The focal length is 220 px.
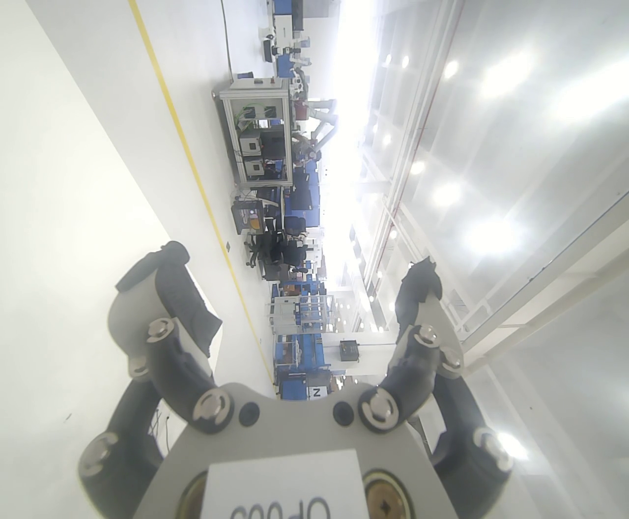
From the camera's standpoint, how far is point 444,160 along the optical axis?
501.0cm

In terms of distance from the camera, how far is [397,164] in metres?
5.962

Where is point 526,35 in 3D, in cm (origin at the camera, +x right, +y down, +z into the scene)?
(340.8, -338.7, 333.9)

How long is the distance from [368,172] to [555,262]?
4252 mm

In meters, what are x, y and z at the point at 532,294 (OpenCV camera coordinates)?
(4.296, 0.676, 4.097)

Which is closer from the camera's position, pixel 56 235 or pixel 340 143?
pixel 56 235

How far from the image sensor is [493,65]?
150.44 inches

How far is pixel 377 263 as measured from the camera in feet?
24.674

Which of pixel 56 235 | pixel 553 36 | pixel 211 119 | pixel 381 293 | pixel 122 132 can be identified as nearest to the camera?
pixel 56 235

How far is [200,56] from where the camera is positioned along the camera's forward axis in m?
2.324

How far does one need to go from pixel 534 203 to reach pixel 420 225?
98.81 inches

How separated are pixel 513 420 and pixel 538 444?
45.2cm

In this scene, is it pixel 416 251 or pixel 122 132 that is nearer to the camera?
pixel 122 132

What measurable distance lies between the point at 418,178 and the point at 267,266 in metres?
4.661

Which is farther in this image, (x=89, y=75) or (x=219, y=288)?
(x=219, y=288)

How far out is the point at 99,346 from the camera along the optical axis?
366 mm

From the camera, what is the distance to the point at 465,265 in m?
5.118

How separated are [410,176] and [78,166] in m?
6.952

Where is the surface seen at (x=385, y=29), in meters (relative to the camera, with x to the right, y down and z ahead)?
(1.747, -4.783, 4.588)

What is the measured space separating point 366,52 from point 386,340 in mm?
7984

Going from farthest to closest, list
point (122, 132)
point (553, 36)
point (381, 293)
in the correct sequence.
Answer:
point (381, 293)
point (553, 36)
point (122, 132)

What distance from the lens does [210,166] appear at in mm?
2492

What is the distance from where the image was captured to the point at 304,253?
14.780ft
